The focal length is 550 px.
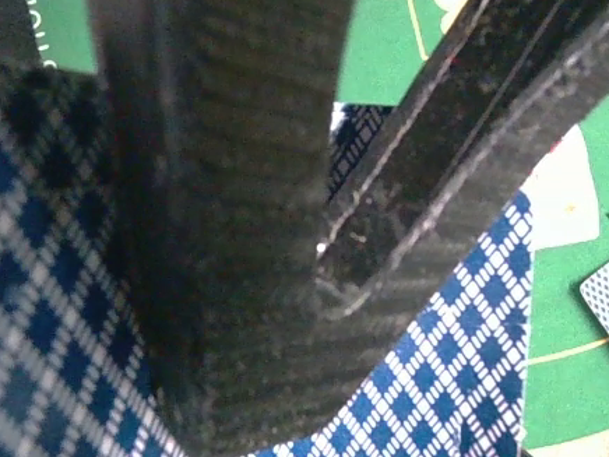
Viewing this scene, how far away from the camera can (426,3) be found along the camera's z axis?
0.250 meters

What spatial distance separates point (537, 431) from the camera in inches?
9.09

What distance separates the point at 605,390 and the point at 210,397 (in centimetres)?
24.2

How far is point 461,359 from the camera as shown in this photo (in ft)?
0.196

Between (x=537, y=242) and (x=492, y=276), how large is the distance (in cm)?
20.0

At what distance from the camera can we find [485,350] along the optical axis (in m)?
0.059

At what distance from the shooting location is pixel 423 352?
0.061m

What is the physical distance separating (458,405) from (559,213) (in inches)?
8.17

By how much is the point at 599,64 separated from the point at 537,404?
0.735 feet

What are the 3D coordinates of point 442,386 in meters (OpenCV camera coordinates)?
(0.015, 0.018, 0.061)

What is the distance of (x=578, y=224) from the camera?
241 mm

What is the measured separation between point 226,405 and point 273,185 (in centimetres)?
2.0

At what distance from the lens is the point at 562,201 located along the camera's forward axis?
0.242m

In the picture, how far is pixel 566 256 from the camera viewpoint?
240mm

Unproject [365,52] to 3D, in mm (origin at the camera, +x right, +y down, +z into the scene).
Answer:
(27, -79, 245)

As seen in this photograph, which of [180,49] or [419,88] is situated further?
[419,88]

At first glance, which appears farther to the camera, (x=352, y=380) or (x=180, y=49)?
(x=352, y=380)

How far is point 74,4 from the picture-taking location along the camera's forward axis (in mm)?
240

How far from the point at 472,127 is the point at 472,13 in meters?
0.011

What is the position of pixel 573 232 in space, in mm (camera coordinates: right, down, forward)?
(121, 2, 241)
